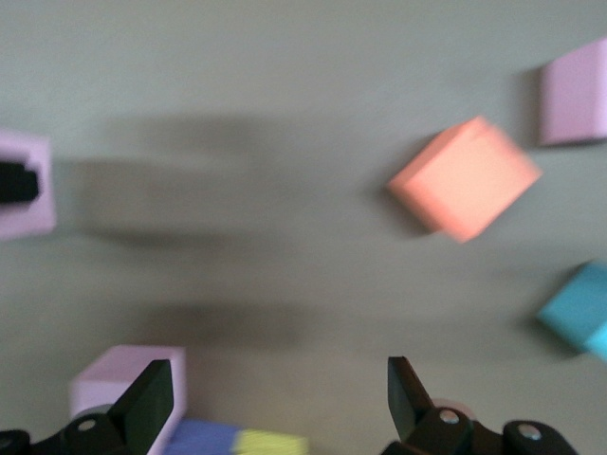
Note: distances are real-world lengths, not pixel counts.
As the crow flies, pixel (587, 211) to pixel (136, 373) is 0.395 m.
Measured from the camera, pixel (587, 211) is 0.312 m away.
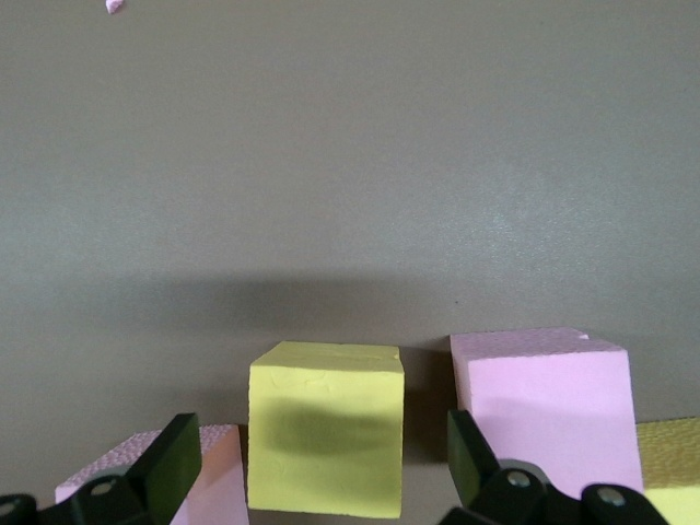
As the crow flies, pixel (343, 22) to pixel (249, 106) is 0.068 m.
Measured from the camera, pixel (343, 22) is 0.227 m away.
